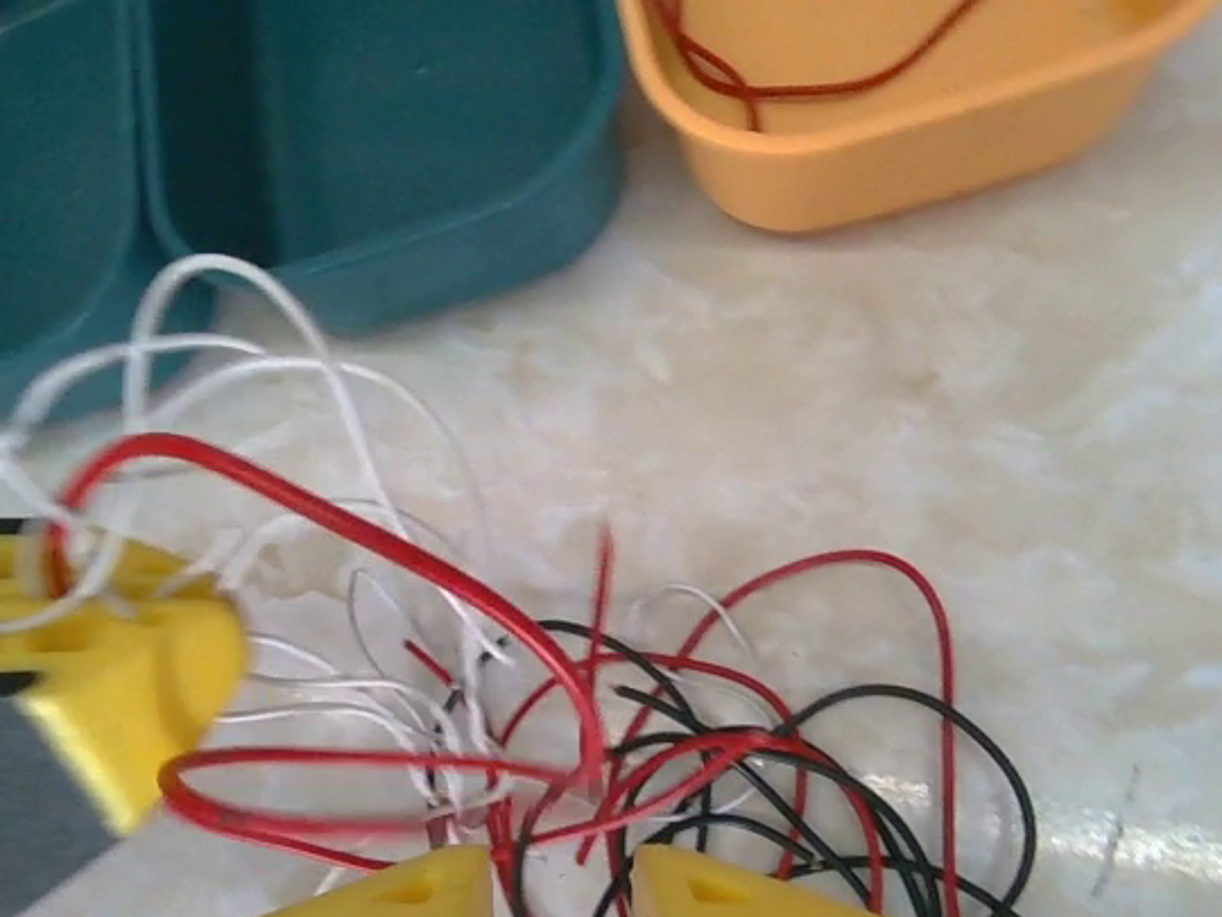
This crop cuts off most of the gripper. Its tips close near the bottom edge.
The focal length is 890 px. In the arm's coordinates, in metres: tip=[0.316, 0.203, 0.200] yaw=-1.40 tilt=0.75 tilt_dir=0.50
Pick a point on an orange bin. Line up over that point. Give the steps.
Orange bin: pixel (1026, 80)
Going straight down, the gripper lands at: (735, 816)
Error right in the picture ≈ 0.090 m
Error up in the picture ≈ 0.183 m
Picture right, in the arm's axes = (cos(yaw), sin(yaw)) = (cos(-1.40), sin(-1.40)) = (0.170, -0.985)
Picture up, in the arm's axes = (-sin(yaw), cos(yaw)) = (0.985, 0.170)
Move = error right × picture right + error up × picture up = 0.090 × (0.170, -0.985) + 0.183 × (0.985, 0.170) = (0.196, -0.058) m
Goal = tip + move = (0.316, 0.203) + (0.196, -0.058) = (0.512, 0.145) m
Distance to move = √(0.196² + (-0.058)²) = 0.204 m
Lined up before the move (within 0.02 m)? 0.204 ≥ 0.02, so no
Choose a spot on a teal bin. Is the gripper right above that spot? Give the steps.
Teal bin: pixel (412, 157)
Going straight down, the gripper lands at: (735, 816)
Error right in the picture ≈ -0.109 m
Error up in the picture ≈ 0.248 m
Picture right, in the arm's axes = (cos(yaw), sin(yaw)) = (cos(-1.40), sin(-1.40)) = (0.170, -0.985)
Picture up, in the arm's axes = (-sin(yaw), cos(yaw)) = (0.985, 0.170)
Move = error right × picture right + error up × picture up = -0.109 × (0.170, -0.985) + 0.248 × (0.985, 0.170) = (0.226, 0.150) m
Goal = tip + move = (0.316, 0.203) + (0.226, 0.150) = (0.542, 0.353) m
Distance to move = √(0.226² + 0.150²) = 0.271 m
Lined up (within 0.02 m)? 0.271 ≥ 0.02, so no
